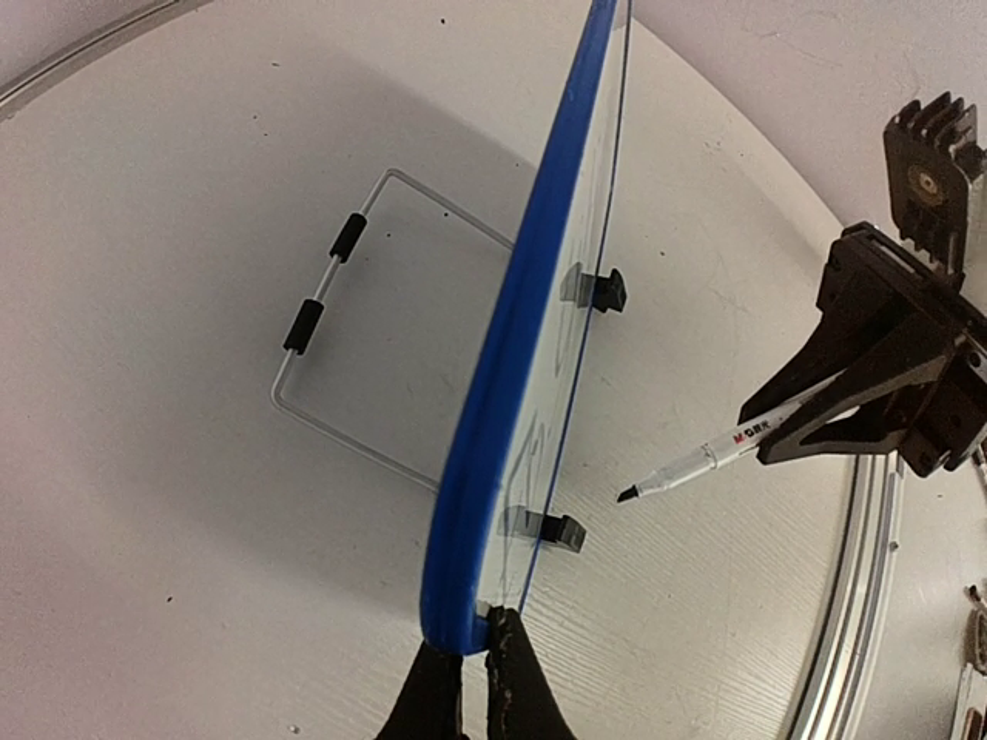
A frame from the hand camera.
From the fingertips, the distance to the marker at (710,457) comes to 4.2 in.
